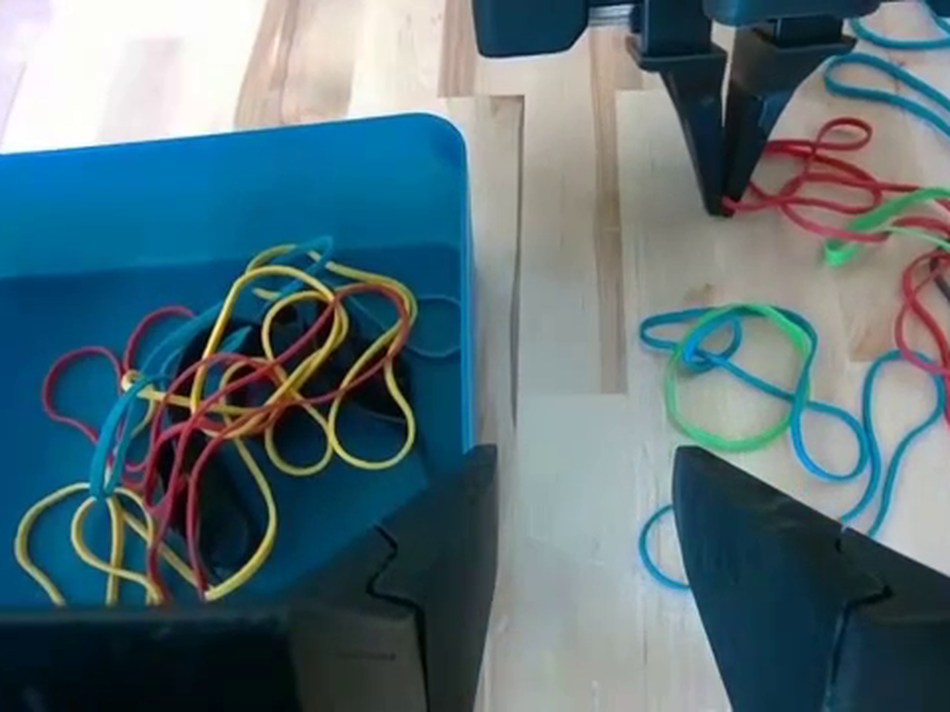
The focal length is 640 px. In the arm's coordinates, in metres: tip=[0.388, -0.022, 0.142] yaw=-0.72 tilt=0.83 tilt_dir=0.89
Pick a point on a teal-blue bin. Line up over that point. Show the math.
Teal-blue bin: pixel (56, 240)
Going straight down, the gripper lands at: (579, 586)
Gap right in the picture ≈ -0.212 m
Gap up in the picture ≈ 0.134 m
Picture right, in the arm's axes = (cos(yaw), sin(yaw)) = (cos(-0.72), sin(-0.72)) = (0.752, -0.659)
Picture up, in the arm's axes = (-sin(yaw), cos(yaw)) = (0.659, 0.752)
Move = gap right × picture right + gap up × picture up = -0.212 × (0.752, -0.659) + 0.134 × (0.659, 0.752) = (-0.071, 0.240) m
Target = tip + move = (0.388, -0.022) + (-0.071, 0.240) = (0.317, 0.218) m
Distance to move = √((-0.071)² + 0.240²) = 0.250 m
Lined up already (within 0.02 m)? 0.250 ≥ 0.02, so no
